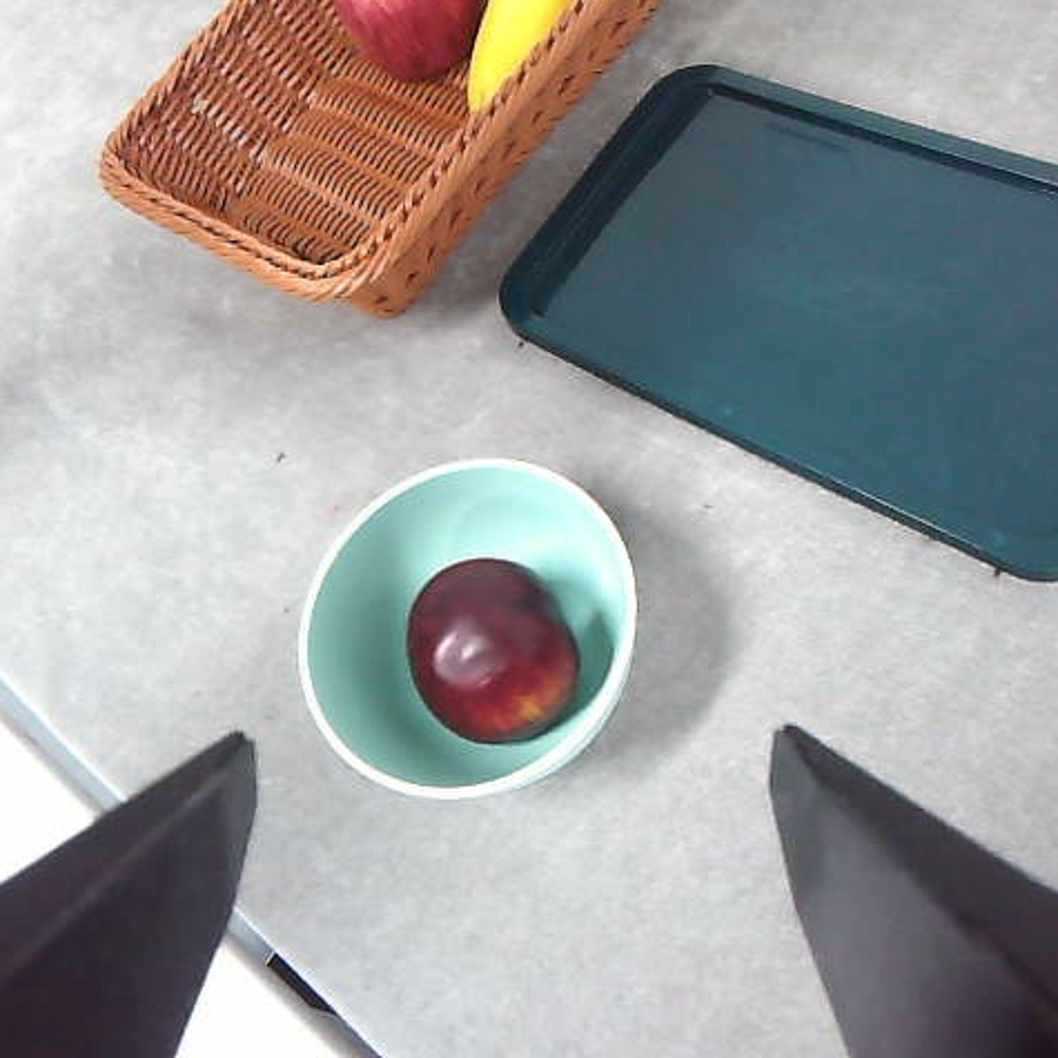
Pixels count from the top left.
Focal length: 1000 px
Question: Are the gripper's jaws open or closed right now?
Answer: Open.

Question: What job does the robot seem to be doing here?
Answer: Probably picking up or sorting fruit.

Question: farther from camera: the plum seen at (488, 647) or the bowl seen at (368, 589)?
Answer: The bowl is deeper.

Question: width of the plum seen at (488, 647) (centimetres)? A rough figure will do.
Answer: It measures about 6 cm.

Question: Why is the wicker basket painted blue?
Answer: It isn't blue; it's orange-brown.

